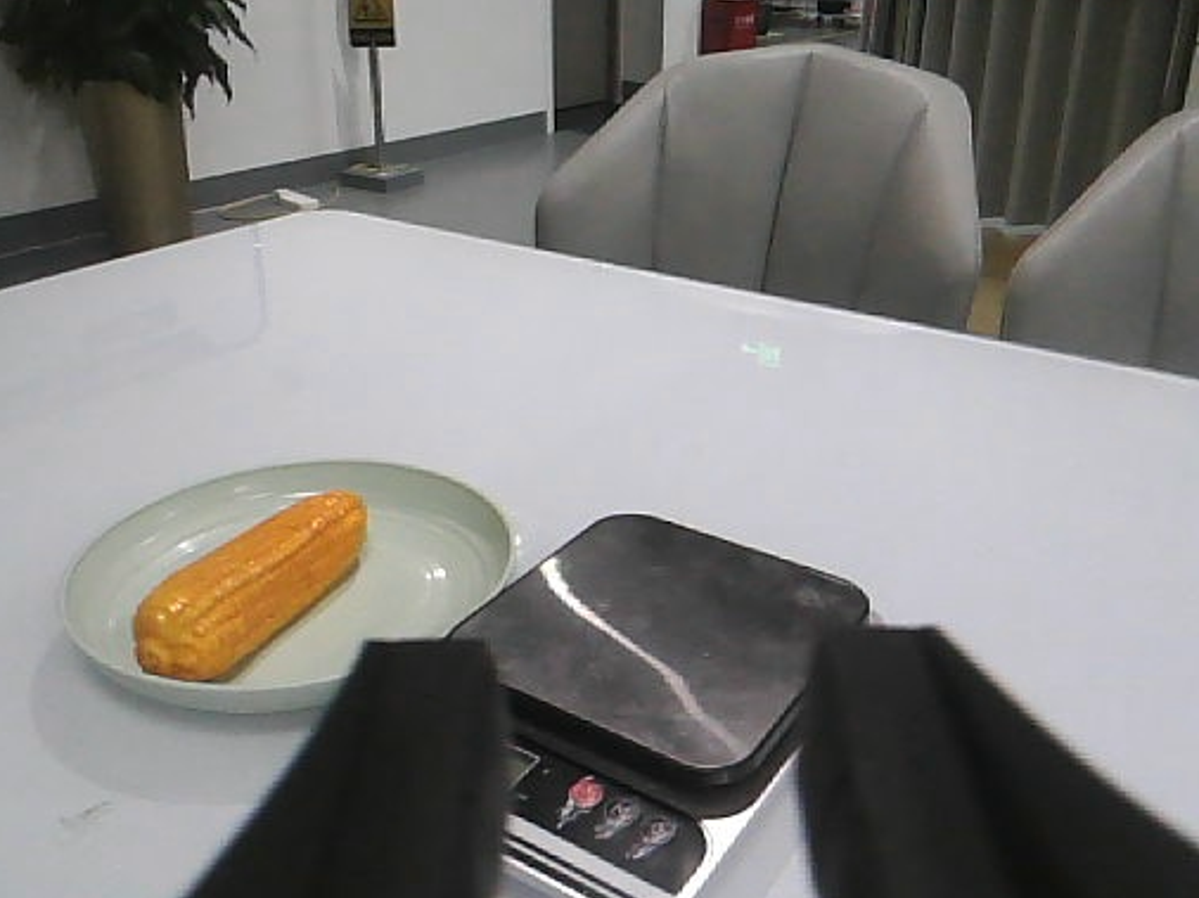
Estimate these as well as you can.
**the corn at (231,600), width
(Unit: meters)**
0.043 m

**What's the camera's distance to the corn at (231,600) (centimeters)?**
48.0 cm

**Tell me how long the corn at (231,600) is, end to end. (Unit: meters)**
0.127 m

